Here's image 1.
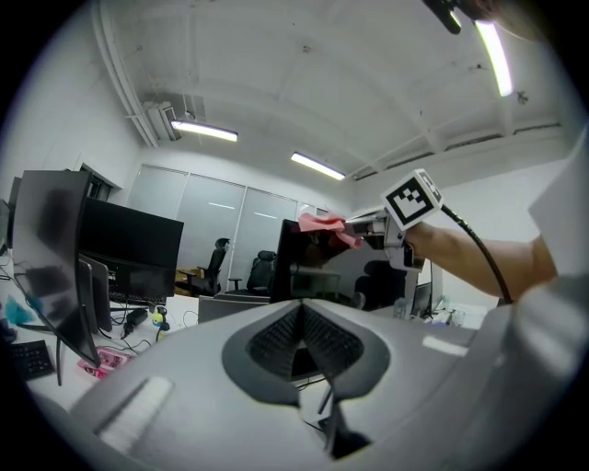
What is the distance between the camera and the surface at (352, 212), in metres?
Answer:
3.7
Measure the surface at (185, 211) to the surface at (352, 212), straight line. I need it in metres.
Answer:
3.9
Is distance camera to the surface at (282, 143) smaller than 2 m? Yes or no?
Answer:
no
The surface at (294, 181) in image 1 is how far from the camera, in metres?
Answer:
3.1
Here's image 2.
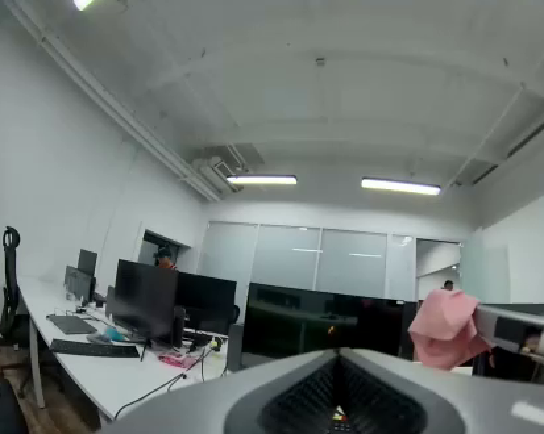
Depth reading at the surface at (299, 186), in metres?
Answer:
3.8
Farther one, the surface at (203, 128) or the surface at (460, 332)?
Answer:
surface at (203, 128)
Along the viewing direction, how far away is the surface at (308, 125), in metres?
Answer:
2.9
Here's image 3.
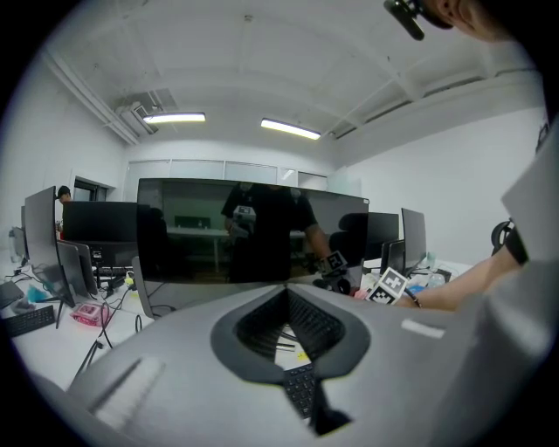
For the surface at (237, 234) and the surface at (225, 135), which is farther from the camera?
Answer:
surface at (225, 135)
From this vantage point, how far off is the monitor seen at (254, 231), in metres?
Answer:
0.3
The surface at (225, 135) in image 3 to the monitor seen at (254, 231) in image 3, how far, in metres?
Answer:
3.1
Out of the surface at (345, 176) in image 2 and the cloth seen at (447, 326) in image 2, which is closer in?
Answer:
cloth seen at (447, 326) in image 2
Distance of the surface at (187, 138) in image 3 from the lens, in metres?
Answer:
2.2
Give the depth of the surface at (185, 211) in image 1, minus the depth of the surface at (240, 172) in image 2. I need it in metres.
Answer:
-1.8
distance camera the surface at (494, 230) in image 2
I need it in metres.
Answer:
1.8
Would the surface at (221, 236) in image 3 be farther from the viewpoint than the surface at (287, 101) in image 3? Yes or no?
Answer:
no
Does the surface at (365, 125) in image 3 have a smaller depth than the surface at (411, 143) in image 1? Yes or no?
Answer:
no
